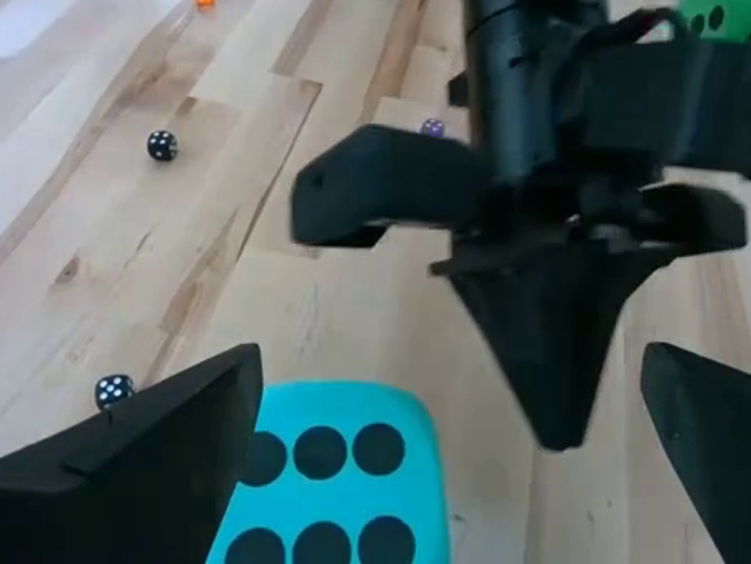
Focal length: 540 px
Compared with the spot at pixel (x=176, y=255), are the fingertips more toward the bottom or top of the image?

bottom

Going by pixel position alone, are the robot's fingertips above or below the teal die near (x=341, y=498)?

above

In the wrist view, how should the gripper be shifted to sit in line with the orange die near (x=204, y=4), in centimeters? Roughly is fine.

18 cm to the left, 11 cm up

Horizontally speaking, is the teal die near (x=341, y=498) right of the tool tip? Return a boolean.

false

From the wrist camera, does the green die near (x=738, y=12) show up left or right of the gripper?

right

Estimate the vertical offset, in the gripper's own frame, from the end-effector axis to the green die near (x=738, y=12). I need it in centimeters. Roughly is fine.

10 cm up

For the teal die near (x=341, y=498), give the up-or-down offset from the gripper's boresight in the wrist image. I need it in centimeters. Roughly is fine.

12 cm down

